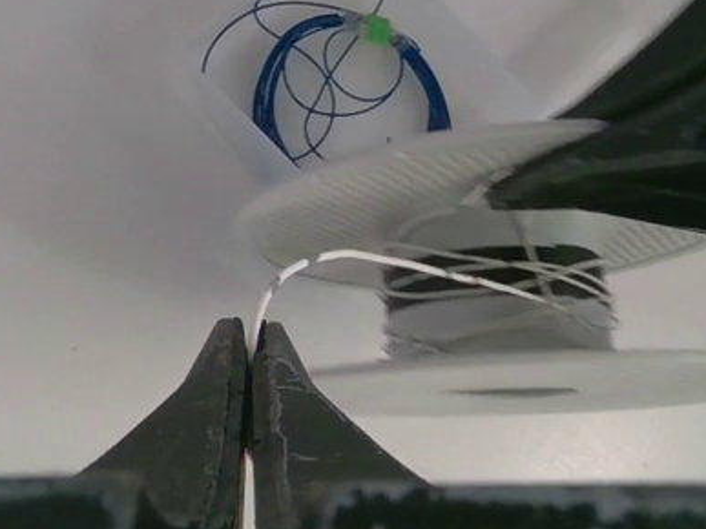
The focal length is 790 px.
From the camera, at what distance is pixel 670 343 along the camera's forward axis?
53.5 centimetres

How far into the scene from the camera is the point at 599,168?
22.3 centimetres

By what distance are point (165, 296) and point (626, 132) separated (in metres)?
0.31

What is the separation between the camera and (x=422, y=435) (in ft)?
1.57

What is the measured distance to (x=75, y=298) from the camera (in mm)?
443

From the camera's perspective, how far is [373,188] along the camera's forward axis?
25.5cm

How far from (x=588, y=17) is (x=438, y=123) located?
0.487ft

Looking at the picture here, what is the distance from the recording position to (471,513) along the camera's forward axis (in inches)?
1.33

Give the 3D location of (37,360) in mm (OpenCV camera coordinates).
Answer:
(-180, 55, 430)

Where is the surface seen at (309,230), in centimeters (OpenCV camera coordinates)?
(-1.6, -1.2, 27.8)

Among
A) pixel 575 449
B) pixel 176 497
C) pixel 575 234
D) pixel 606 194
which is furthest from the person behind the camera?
pixel 575 449

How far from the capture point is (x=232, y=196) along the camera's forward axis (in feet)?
1.57

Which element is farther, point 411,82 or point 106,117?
point 411,82

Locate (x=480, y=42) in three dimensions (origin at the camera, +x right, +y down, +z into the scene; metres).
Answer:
(0.085, -0.151, 0.544)

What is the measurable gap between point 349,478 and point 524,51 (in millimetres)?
515

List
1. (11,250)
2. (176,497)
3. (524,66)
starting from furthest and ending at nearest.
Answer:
(524,66), (11,250), (176,497)

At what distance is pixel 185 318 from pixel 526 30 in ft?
1.01

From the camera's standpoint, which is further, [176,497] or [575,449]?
[575,449]

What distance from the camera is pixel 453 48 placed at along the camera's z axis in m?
0.54

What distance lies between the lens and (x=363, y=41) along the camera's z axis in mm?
519

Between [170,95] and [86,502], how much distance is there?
47.7 centimetres

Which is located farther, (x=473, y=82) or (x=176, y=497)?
(x=473, y=82)
